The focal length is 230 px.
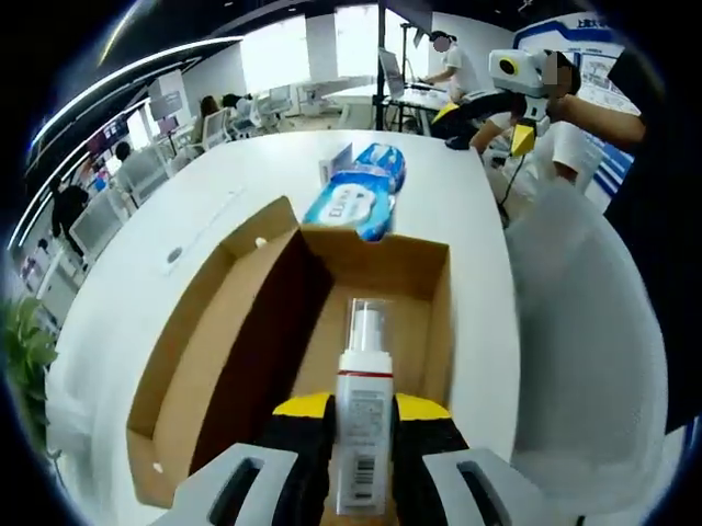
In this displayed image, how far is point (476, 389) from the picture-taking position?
0.21m

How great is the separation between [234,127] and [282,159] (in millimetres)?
3030

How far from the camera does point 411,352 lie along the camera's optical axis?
0.24 m

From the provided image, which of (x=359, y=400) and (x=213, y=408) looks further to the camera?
(x=213, y=408)

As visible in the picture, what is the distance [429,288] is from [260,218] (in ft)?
0.71

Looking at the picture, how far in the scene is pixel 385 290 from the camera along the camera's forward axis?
28.2 cm

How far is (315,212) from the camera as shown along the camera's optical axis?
0.33 meters

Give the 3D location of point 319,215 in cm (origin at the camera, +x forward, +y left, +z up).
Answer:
(32.6, 6.3, 10.6)

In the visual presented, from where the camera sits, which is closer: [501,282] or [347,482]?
[347,482]

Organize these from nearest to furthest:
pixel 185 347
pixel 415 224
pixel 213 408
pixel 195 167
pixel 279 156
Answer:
pixel 213 408, pixel 185 347, pixel 415 224, pixel 279 156, pixel 195 167

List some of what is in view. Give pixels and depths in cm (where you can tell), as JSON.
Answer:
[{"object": "open cardboard shoe box", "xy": [197, 362], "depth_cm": 17.5}, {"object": "white spray bottle", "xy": [363, 411], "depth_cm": 9.5}, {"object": "grey mesh chair", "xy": [588, 329]}]

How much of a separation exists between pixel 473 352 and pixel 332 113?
454.8cm

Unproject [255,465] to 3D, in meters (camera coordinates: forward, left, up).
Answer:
(0.051, 0.033, -0.055)

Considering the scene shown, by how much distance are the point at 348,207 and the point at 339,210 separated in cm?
1.5

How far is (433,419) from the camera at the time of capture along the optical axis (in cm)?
8.1

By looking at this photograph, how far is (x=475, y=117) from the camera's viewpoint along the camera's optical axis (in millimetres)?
233

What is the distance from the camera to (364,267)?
26.1 cm

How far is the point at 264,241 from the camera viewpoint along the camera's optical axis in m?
0.27
